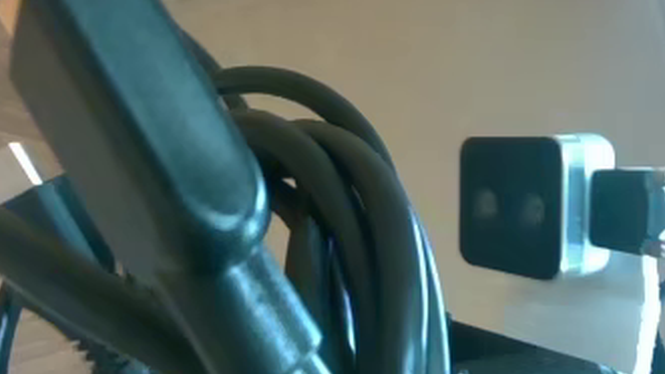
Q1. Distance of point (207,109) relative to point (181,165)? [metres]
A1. 0.007 metres.

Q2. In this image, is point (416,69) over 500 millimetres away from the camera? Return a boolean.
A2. True

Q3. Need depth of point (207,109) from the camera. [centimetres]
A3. 6.6 centimetres.

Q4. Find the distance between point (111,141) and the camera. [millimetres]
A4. 63 millimetres.

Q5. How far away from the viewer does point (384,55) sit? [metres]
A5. 0.840 metres.

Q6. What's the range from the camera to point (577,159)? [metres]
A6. 0.177 metres.

